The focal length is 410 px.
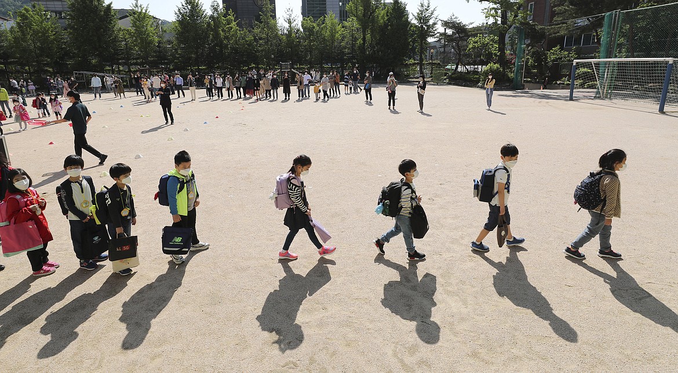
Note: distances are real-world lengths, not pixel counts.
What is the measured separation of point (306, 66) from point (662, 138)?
141 feet

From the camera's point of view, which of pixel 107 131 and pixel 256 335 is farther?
pixel 107 131

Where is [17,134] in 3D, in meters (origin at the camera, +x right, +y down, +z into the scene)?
(-10.86, -1.75, 13.71)

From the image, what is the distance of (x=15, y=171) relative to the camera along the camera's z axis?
14.0ft

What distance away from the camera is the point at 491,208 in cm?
511

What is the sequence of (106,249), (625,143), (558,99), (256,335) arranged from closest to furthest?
(256,335) < (106,249) < (625,143) < (558,99)

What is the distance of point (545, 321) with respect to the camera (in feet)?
12.5

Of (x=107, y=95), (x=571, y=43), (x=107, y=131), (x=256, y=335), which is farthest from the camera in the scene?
(x=571, y=43)

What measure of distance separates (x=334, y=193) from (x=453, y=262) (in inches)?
116

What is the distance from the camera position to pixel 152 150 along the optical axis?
10727mm

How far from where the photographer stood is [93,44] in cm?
4016

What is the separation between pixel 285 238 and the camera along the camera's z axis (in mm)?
5727

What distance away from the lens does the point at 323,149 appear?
35.1ft

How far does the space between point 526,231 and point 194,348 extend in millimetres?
4572

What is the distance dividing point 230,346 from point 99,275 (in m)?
2.20

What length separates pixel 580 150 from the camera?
10.2 meters

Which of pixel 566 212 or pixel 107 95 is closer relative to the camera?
pixel 566 212

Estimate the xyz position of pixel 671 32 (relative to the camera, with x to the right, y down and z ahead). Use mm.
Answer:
(18262, -8440, 22250)

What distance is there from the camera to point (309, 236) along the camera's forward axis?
16.6ft

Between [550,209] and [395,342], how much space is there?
4221 mm

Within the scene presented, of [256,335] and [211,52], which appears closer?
[256,335]

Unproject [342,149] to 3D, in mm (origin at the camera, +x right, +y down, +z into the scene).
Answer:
(83, -960, 10578)

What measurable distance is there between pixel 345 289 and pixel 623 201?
524cm
